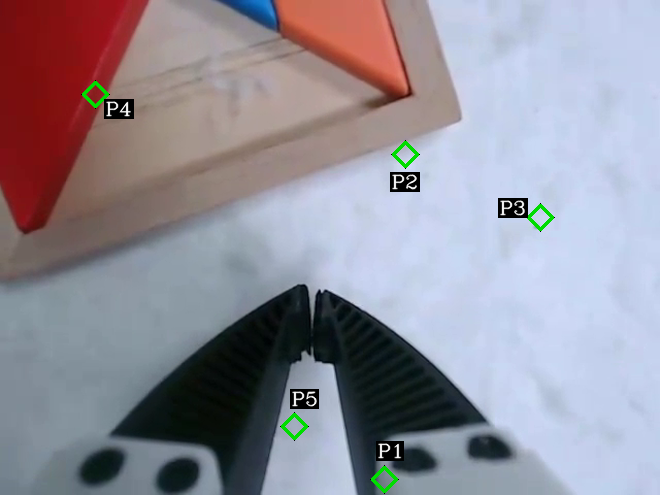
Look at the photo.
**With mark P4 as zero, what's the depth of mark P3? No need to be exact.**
~2 centimetres.

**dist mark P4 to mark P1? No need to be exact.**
~13 centimetres.

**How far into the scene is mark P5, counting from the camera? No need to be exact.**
~15 centimetres.

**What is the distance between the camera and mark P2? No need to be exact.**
~15 centimetres.

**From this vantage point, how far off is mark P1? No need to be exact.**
~7 centimetres.

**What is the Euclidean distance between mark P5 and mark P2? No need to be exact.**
~9 centimetres.

